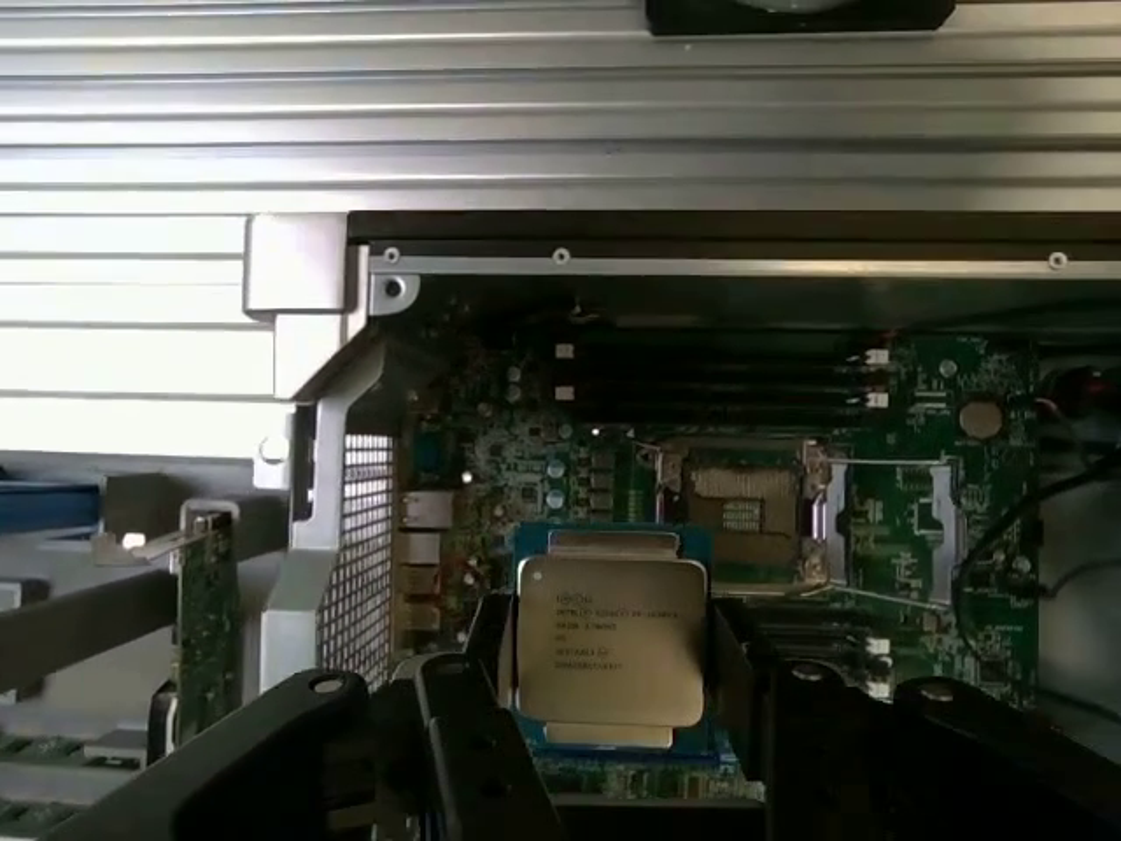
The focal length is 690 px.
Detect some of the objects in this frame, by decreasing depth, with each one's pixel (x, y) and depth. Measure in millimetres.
1. black cable: [1086, 347]; 349 mm
2. black RAM slot: [664, 391]; 344 mm
3. black RAM slot: [701, 412]; 343 mm
4. green circuit board: [615, 780]; 342 mm
5. black RAM slot: [813, 347]; 339 mm
6. green computer motherboard: [873, 515]; 338 mm
7. green circuit board: [892, 526]; 337 mm
8. black RAM slot: [789, 610]; 335 mm
9. black RAM slot: [775, 631]; 335 mm
10. black RAM slot: [848, 656]; 330 mm
11. green circuit board: [209, 624]; 315 mm
12. black cable: [1029, 503]; 304 mm
13. blue plastic part: [25, 507]; 299 mm
14. black cable: [1072, 305]; 266 mm
15. metal CPU socket: [605, 642]; 138 mm

